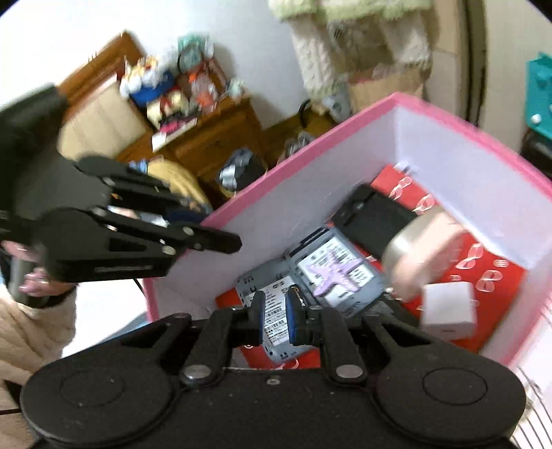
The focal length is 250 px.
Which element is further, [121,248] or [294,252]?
[294,252]

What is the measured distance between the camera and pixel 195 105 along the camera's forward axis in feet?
3.23

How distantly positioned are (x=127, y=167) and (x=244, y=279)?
155 mm

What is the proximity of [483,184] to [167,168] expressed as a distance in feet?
3.57

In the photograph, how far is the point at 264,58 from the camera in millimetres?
1165

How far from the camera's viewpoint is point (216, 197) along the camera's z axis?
115.4 centimetres

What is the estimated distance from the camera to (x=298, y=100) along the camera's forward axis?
4.721 ft

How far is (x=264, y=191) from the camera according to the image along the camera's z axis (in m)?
0.21

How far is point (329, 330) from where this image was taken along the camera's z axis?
3.13 inches

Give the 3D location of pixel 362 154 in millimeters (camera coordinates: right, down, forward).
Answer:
(90, -84, 236)

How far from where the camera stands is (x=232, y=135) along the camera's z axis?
1.05 m

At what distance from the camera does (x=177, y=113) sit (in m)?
1.00

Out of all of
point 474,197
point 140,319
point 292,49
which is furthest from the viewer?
point 292,49

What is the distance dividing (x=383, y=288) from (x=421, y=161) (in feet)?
0.47

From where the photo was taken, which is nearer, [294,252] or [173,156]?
[294,252]

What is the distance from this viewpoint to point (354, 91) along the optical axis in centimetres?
87.2

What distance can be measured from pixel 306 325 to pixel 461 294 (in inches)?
5.86

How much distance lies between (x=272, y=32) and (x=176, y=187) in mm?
990

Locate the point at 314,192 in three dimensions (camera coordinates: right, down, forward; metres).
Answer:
(0.040, -0.044, 0.237)

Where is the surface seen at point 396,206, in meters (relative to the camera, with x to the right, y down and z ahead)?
(0.128, -0.034, 0.241)

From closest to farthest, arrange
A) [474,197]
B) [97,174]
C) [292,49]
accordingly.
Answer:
[97,174] < [474,197] < [292,49]

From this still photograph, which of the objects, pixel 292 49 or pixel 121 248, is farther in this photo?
pixel 292 49

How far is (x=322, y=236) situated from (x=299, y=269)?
0.04m
